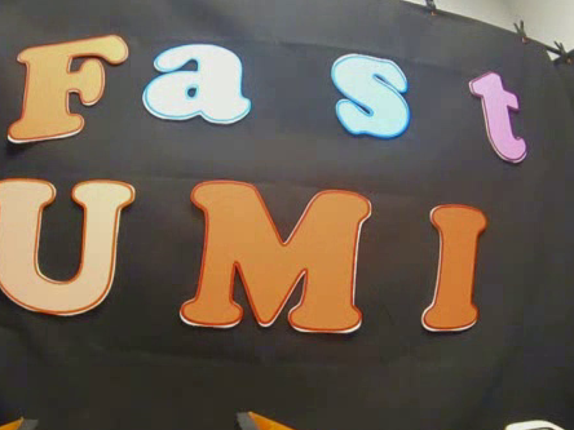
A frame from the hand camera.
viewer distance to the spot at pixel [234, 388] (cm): 73.2
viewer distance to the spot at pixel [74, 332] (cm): 69.6
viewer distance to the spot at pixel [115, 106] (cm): 79.0
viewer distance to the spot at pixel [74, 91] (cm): 78.6
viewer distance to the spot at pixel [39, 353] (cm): 67.7
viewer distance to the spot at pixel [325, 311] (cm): 77.7
